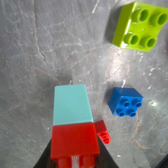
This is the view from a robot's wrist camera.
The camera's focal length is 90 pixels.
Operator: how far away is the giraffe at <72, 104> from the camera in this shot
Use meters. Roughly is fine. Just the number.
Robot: 0.08
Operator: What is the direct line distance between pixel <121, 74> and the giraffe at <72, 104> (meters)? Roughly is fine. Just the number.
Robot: 0.08
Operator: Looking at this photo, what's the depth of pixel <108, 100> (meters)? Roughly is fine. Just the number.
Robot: 0.15
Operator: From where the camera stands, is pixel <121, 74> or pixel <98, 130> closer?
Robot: pixel <121, 74>
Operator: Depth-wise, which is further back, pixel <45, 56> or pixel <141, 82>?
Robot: pixel <141, 82>
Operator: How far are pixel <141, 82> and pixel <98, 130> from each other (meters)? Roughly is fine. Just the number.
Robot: 0.09
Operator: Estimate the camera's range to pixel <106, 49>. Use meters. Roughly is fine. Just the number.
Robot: 0.11
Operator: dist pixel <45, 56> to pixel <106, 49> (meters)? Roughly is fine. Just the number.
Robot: 0.07
